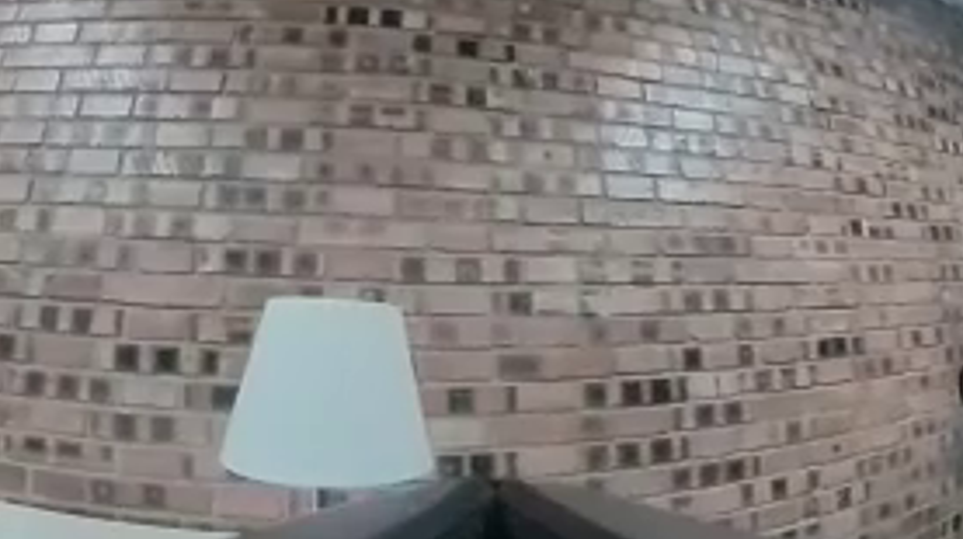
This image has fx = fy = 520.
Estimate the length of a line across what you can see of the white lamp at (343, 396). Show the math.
Actual size ≈ 16.9 cm
Edges: (238, 396), (415, 396)
Size in the image = 415 − 238 = 177 px
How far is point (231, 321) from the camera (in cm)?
87.5
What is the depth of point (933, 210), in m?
1.329
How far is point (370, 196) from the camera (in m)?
0.985
